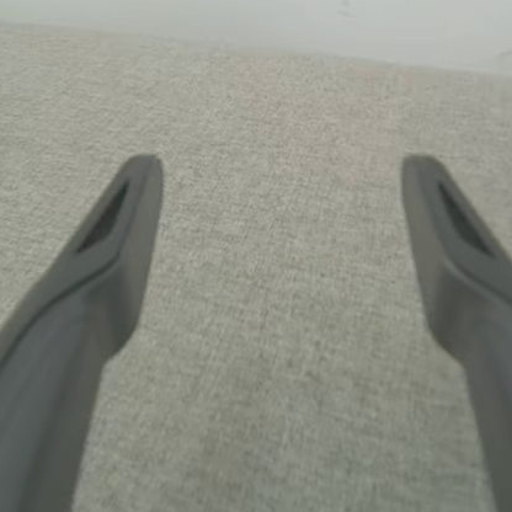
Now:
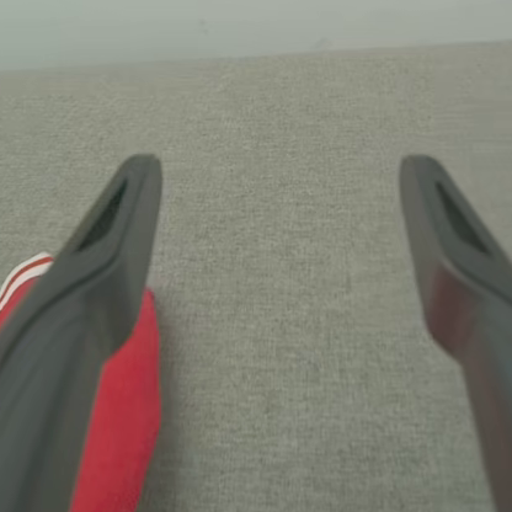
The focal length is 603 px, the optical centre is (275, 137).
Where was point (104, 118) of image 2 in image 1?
[194, 142]
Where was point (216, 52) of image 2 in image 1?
[358, 42]
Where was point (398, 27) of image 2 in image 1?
out of view
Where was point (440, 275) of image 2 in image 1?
on the gripper
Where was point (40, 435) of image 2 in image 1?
on the gripper
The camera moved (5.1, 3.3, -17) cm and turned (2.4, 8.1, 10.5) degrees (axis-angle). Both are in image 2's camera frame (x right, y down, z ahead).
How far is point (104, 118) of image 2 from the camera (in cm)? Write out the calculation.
Same point in image 1: (194, 142)
Lens distortion: small
Without the rotation = (194, 142) rotated by (-2.4, -8.1, -10.5) degrees = (110, 191)
Parallax in y = 191 - 118 = 73 px
Pixels from centre = 191 - 137 = 54 px
Depth = (focal length * move down - pixels from centre * move ahead) / parallax = (603 * 3.3 - 54 * (-17)) / 73 = (1989.9 - (-918)) / 73 = 2907.9 / 73 = 39.8 cm
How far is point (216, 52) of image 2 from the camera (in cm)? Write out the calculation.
Same point in image 1: (358, 42)
Lens distortion: small
Without the rotation = (358, 42) rotated by (-2.4, -8.1, -10.5) degrees = (256, 63)
Parallax in x = 256 - 216 = 40 px
Pixels from centre = 256 - 275 = -19 px
Depth = (focal length * move right - pixels from centre * move ahead) / parallax = (603 * 5.1 - (-19) * (-17)) / 40 = (3075.3 - 323) / 40 = 2752.3 / 40 = 68.8 cm
